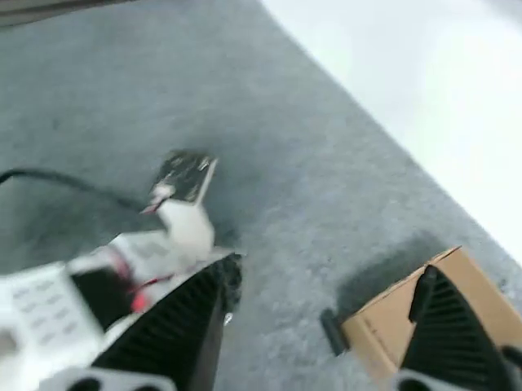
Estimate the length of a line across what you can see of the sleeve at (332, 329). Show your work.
Physical size ≈ 4.5 cm
Edge pixels: (324, 309), (342, 352)
Size in the image = √((342 − 324)² + (352 − 309)²) = 47 px
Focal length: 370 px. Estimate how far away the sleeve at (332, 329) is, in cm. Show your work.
Distance from the camera = focal length × physical size / size in the image = 370 × 4.5 / 47 = 35.4 cm
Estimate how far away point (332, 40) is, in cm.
55.1
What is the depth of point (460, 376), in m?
0.076
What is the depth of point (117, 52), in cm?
52.7
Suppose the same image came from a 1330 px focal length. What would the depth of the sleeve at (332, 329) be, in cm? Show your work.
Distance from the camera = focal length × physical size / size in the image = 1330 × 4.5 / 47 = 127.3 cm
